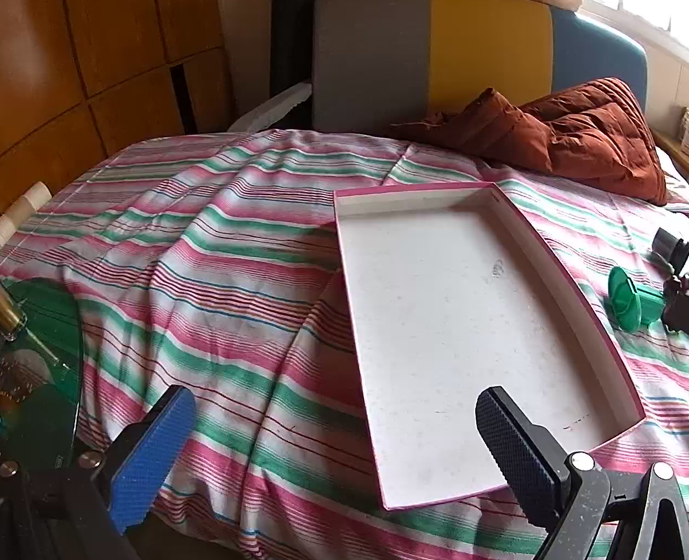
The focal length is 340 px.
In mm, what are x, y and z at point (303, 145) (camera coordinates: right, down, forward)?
(-65, -220, 520)

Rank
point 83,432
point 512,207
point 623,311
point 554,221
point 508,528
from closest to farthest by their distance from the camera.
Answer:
point 508,528 < point 83,432 < point 623,311 < point 512,207 < point 554,221

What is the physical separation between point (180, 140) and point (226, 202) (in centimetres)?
37.7

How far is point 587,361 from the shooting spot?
8.29 inches

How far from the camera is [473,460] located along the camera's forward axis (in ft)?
0.569

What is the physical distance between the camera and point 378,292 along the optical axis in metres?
0.277

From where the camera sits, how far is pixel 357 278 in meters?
0.289

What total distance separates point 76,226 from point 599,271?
73.1cm

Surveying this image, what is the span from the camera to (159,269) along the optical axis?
30.3 cm

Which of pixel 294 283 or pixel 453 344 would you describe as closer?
pixel 453 344

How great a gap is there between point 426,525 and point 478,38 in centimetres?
107.6

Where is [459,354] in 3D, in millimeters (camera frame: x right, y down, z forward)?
(83, 53, 230)

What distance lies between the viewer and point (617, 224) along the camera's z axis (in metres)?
0.358

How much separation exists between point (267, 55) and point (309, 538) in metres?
1.493

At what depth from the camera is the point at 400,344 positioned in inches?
9.41

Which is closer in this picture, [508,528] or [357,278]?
[508,528]

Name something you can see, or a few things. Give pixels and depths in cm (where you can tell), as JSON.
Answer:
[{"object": "green glass side table", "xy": [41, 344]}, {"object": "rust-brown quilted jacket", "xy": [573, 136], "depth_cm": 43.2}, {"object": "black cylinder", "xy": [672, 245]}]

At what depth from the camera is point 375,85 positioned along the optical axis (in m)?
0.917
